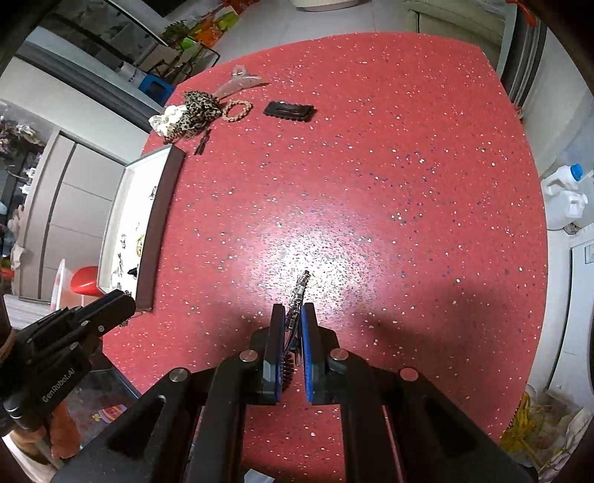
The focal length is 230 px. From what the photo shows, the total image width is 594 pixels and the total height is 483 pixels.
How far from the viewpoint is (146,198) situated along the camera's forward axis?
1.238ft

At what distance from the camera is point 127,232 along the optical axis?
39.0 centimetres

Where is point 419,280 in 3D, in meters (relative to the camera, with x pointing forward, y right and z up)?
(0.192, 0.123, -0.026)

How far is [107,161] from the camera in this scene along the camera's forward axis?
3.843 ft

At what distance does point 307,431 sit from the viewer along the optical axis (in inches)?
7.87

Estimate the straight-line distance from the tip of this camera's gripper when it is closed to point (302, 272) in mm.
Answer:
110

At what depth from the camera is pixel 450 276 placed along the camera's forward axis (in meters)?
0.180

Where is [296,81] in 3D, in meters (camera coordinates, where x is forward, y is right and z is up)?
(0.296, 0.010, 0.280)

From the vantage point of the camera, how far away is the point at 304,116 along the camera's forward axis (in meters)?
0.264

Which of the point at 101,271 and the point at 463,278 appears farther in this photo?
the point at 101,271

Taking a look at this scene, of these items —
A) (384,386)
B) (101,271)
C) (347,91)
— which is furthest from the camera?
(101,271)

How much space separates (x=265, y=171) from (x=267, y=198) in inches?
1.60

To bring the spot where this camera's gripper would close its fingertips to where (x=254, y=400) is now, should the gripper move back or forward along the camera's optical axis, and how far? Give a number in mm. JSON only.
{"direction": "back", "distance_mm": 64}

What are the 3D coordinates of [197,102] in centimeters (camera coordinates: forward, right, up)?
(33.4, -17.6, 28.4)

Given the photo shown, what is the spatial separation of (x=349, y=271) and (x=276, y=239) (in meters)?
0.089

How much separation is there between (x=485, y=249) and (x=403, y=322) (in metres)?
0.115

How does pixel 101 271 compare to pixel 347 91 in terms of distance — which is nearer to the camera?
pixel 347 91

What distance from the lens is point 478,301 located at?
163 millimetres

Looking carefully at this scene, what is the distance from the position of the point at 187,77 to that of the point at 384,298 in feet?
8.391

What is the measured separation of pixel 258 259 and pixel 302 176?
11.0 cm

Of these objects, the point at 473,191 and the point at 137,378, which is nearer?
the point at 473,191

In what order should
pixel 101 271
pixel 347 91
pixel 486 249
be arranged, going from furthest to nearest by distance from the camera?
pixel 101 271, pixel 347 91, pixel 486 249

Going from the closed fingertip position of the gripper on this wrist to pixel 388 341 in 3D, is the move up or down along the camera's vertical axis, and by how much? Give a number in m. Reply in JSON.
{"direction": "down", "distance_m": 0.047}

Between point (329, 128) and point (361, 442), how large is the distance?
0.300m

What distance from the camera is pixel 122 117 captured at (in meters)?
1.094

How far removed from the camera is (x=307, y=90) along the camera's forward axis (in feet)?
0.930

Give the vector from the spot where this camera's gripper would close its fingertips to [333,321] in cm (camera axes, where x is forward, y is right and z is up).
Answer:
(8.7, 4.1, -3.1)
